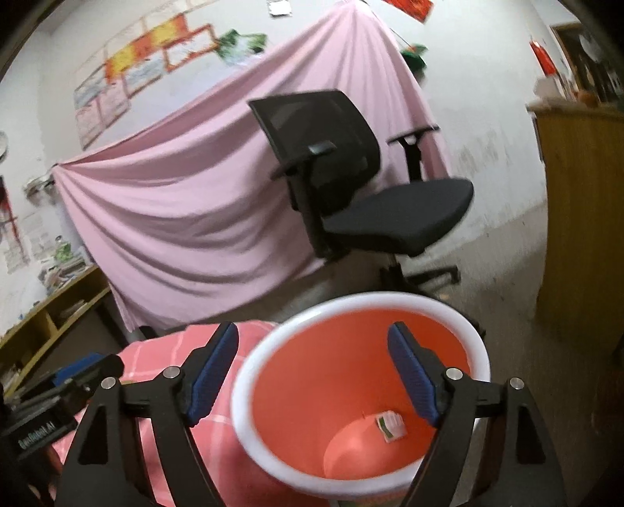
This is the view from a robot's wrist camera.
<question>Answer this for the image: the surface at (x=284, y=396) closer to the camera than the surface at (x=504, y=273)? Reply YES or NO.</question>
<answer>YES</answer>
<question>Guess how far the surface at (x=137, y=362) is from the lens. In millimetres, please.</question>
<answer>317 millimetres</answer>
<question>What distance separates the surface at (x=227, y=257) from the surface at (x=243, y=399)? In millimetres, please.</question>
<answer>850 millimetres</answer>
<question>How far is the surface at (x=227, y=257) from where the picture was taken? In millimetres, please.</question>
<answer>1008 millimetres</answer>
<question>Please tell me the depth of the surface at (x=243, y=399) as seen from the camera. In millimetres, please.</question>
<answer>224 millimetres</answer>
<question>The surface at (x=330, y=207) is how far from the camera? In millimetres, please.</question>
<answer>870 millimetres</answer>
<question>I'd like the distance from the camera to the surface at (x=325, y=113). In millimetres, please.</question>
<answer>776 millimetres</answer>
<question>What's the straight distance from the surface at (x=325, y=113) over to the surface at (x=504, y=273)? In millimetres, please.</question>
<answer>1065 millimetres</answer>
